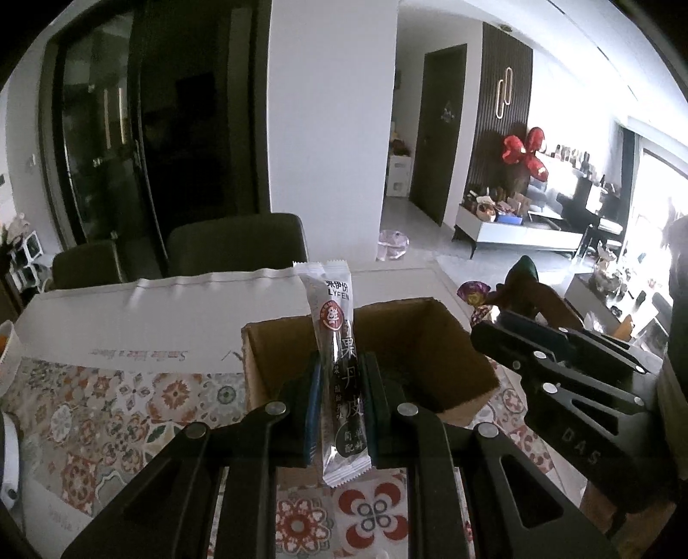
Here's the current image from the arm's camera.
How far apart, point to point, are the surface at (158, 243) and the surface at (485, 232) in m? Leave out the unit.
2.44

Estimate the camera's range to the surface at (346, 219). Report lengths in m. Leave out the unit.
1.38

Could you estimate how far the surface at (485, 232) is from the camera in m? Leave out the unit.
1.98

Tell me the distance from the viewpoint to the surface at (158, 243). Report lengths in m. Leave out the unit.
1.31

What is the depth value of the surface at (450, 238) in m? Leave out the unit.
2.48

The surface at (346, 219) and the surface at (450, 238): distance in m? Leave out the unit.
1.55

